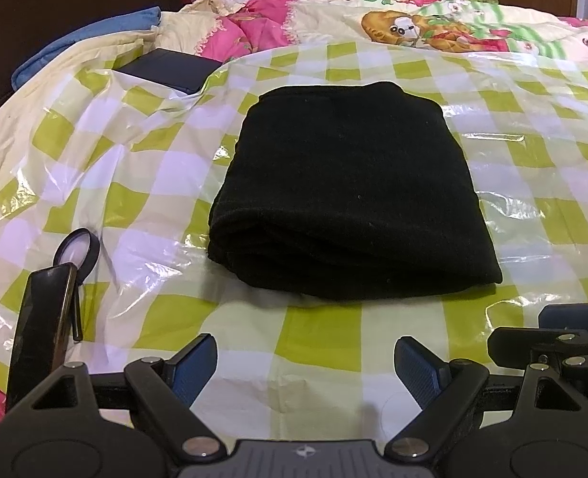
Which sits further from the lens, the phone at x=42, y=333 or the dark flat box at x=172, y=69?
the dark flat box
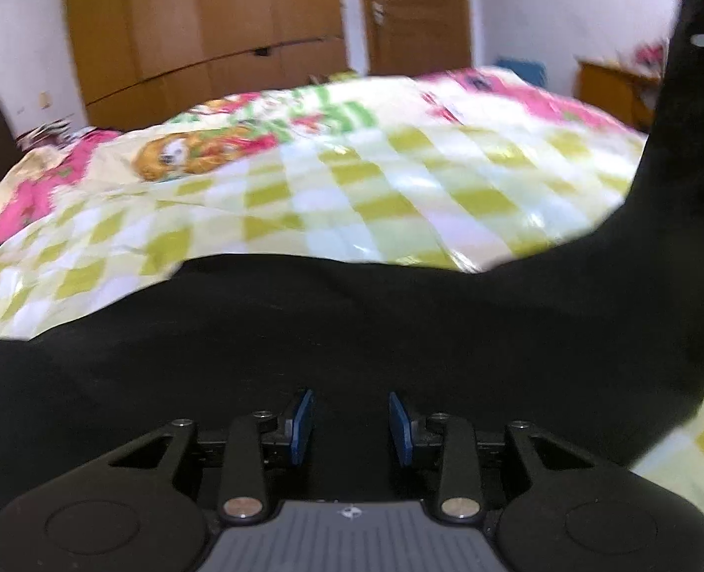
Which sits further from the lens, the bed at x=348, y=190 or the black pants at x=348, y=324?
the bed
